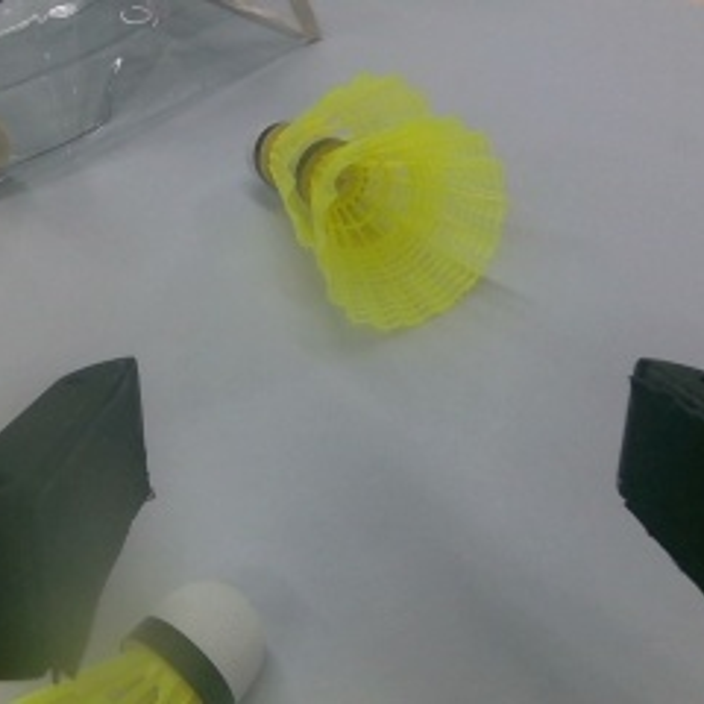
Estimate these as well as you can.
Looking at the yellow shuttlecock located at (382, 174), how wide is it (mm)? 61
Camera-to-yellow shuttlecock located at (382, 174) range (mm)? 223
